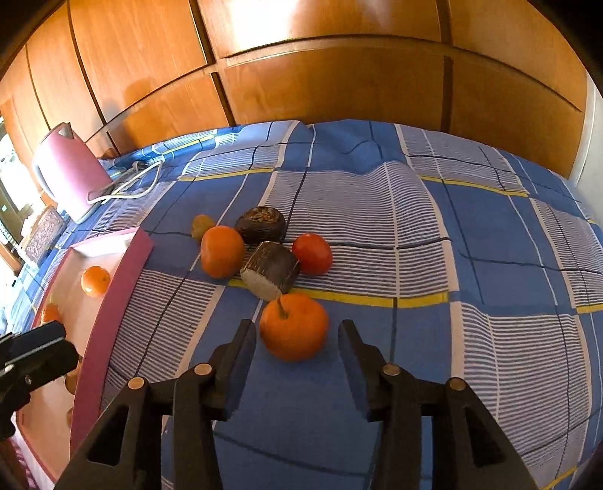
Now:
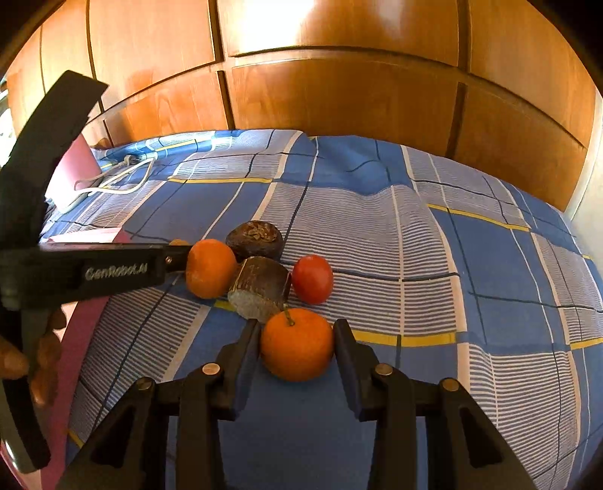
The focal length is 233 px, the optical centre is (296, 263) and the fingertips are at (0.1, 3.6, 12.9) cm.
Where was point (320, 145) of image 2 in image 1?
[317, 132]
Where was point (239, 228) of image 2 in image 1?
[246, 214]
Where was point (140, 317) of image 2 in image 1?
[163, 302]
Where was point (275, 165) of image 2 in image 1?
[275, 155]
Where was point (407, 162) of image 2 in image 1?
[401, 139]
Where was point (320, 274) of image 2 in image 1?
[319, 249]
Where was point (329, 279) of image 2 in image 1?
[328, 252]
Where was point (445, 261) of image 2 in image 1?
[436, 227]
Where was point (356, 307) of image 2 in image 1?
[354, 274]
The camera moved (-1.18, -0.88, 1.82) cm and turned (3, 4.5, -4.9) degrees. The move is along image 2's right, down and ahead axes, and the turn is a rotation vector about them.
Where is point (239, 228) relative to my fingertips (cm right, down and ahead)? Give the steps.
Same point in image 1: (246, 214)
Lens distortion: small
Corrected for the turn = (246, 214) rotated by (-3, -4.5, 4.9) degrees = (231, 221)
Disparity in x = 231 − 239 = -8 px, too small to triangulate
Depth ≈ 17.1 cm
Right of the camera ≈ -4.3 cm
Down from the camera ≈ -2.7 cm
From the fingertips = (right, down, depth) − fingertips = (-4.3, -2.7, 17.1) − (0.1, 3.6, 12.9) = (-4.4, -6.3, 4.2) cm
Between the fingers? no
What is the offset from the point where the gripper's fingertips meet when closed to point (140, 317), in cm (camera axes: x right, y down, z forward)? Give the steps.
Same point in image 1: (163, 302)
Lens distortion: too large to triangulate
Depth ≈ 14.2 cm
Right of the camera ≈ -11.6 cm
Down from the camera ≈ 4.1 cm
From the fingertips = (right, down, depth) − fingertips = (-11.6, 4.1, 14.2) − (0.1, 3.6, 12.9) = (-11.7, 0.5, 1.3) cm
Between the fingers? no
